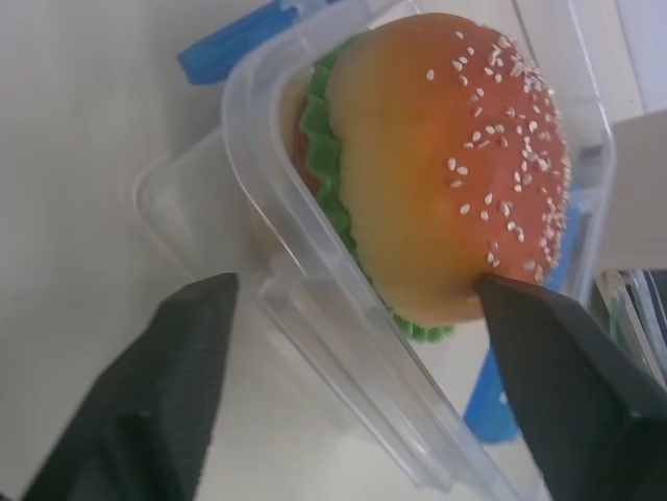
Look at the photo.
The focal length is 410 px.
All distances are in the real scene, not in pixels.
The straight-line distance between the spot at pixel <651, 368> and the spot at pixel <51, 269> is 14.1 inches.
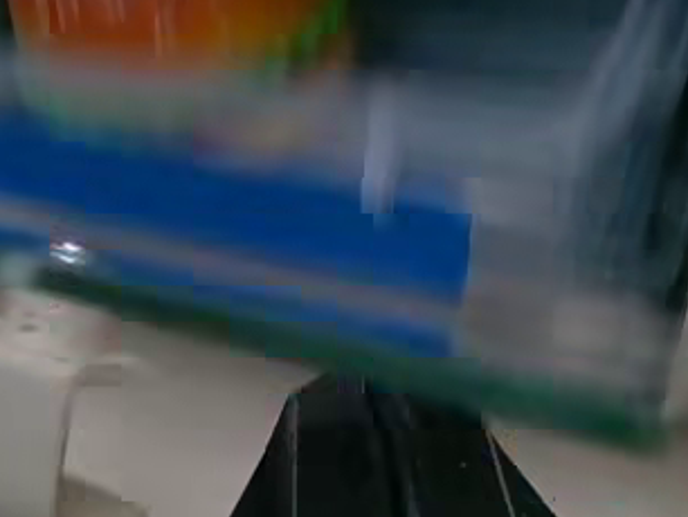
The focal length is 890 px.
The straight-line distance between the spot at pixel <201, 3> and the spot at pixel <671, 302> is 5.4 inches.
